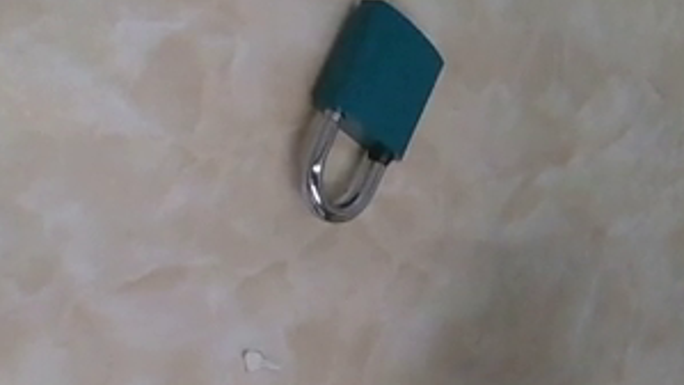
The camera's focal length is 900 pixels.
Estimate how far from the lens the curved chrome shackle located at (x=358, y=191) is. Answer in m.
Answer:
It's about 0.277m away.
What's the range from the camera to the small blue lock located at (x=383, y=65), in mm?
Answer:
Somewhere near 260mm.
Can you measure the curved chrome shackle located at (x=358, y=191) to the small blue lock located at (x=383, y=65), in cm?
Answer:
Around 4.0cm, point to point.
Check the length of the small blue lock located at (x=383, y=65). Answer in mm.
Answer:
62mm.
